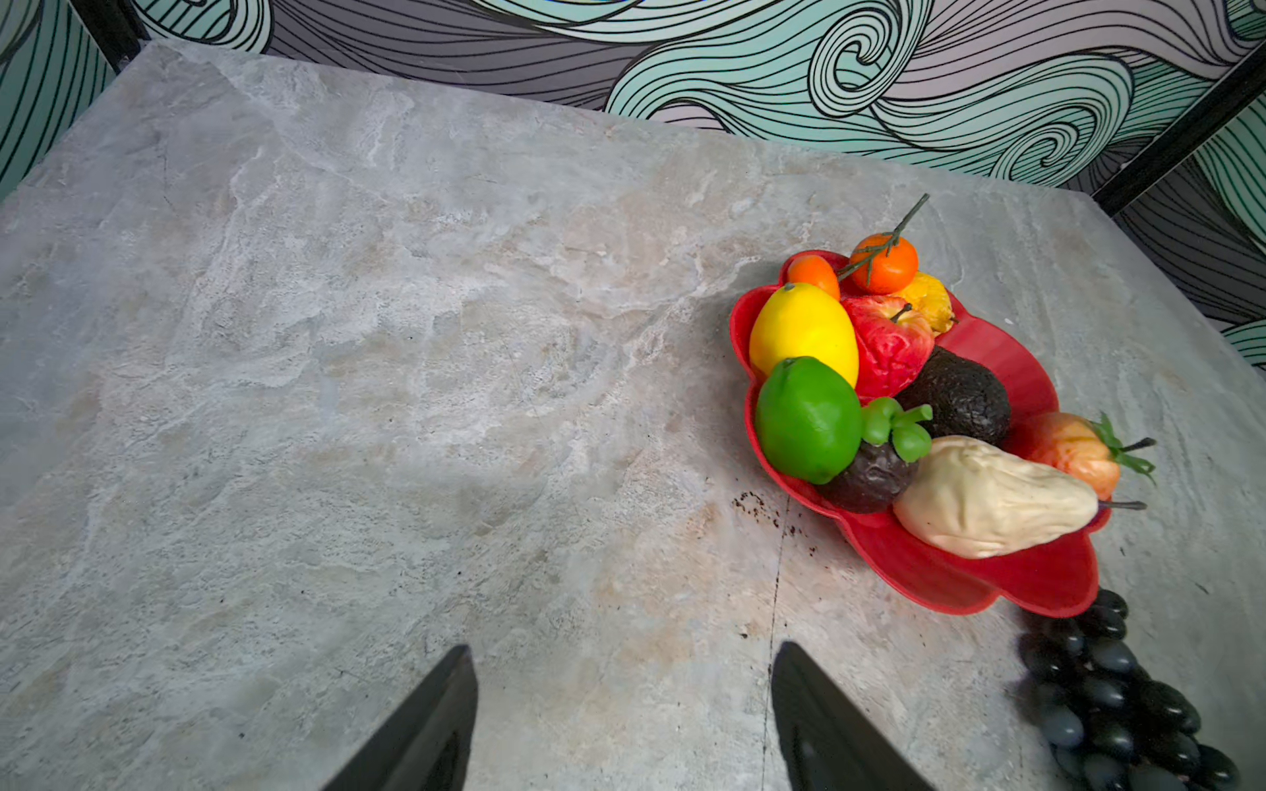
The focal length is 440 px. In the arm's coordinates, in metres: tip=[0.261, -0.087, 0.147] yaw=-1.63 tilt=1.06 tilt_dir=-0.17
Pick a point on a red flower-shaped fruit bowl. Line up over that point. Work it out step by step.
Red flower-shaped fruit bowl: at (960, 588)
Where the gripper would land: (562, 696)
Error right in the image ≈ 0.201 m
Error up in the image ≈ 0.043 m
Image right, in the arm's axes = (cos(yaw), sin(yaw)) = (cos(-1.63), sin(-1.63)) = (-0.059, -0.998)
Image up, in the arm's axes = (-sin(yaw), cos(yaw)) = (0.998, -0.059)
Move = error right × image right + error up × image up = 0.201 × (-0.059, -0.998) + 0.043 × (0.998, -0.059) = (0.031, -0.203) m
Target = tip + move = (0.261, -0.087) + (0.031, -0.203) = (0.292, -0.290) m
Length of the move = √(0.031² + (-0.203)²) = 0.205 m
Lined up to begin with (within 0.02 m)? 0.205 ≥ 0.02, so no
